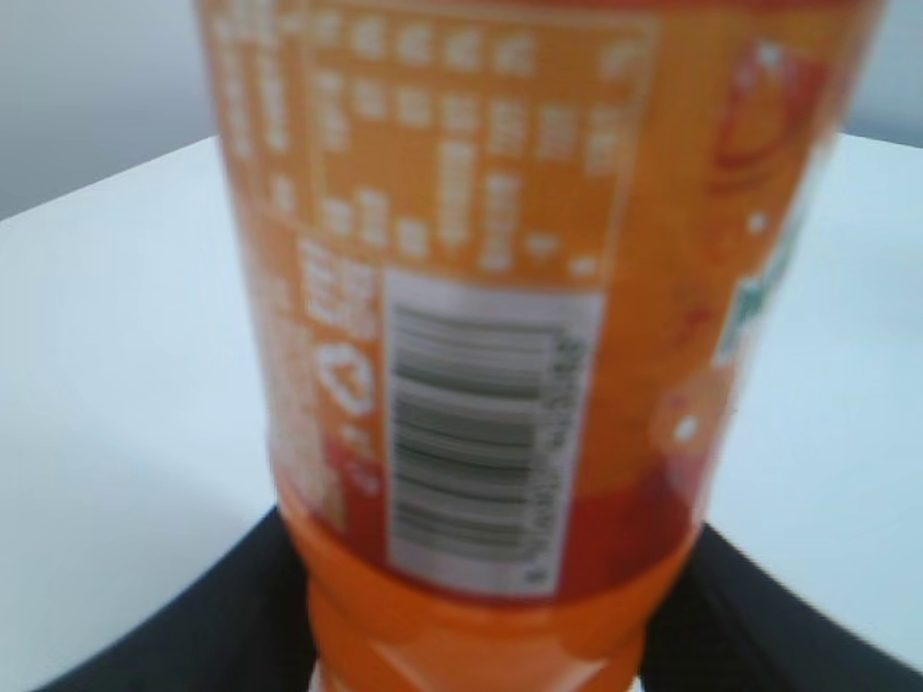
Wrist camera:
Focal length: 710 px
move needed by the fingertips to reach the bottle at [504, 332], gripper frame
=> 0.001 meters right, 0.054 meters up, 0.053 meters back
